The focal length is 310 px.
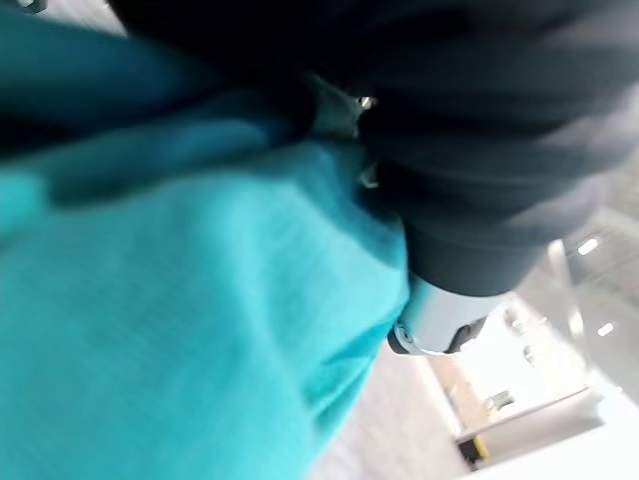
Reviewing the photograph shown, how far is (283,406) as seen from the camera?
0.070m

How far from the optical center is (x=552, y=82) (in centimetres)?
5.7

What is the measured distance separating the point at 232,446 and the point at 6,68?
4.34 inches

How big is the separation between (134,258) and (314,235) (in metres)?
0.045

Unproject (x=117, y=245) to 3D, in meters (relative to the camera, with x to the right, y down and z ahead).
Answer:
(-0.051, -0.003, 0.076)

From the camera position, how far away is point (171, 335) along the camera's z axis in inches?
2.36

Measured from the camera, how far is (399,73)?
6.6 centimetres

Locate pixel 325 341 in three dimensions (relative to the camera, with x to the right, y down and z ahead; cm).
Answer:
(0.0, 2.2, 8.1)

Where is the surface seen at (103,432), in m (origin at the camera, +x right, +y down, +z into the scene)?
(-0.049, 0.038, 0.069)

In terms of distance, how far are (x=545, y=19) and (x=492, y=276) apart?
2.74 inches

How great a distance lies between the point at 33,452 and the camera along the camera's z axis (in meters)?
0.060

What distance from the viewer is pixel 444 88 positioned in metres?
0.063

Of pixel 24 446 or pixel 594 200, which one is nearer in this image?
pixel 24 446

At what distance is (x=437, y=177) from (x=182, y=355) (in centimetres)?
7.0

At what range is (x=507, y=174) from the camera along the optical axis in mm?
70

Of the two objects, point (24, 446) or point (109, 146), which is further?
point (109, 146)

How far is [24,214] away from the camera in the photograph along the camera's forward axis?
72mm

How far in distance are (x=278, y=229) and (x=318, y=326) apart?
2.9cm

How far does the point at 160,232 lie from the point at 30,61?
5.4 cm

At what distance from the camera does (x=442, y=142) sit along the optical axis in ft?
0.232
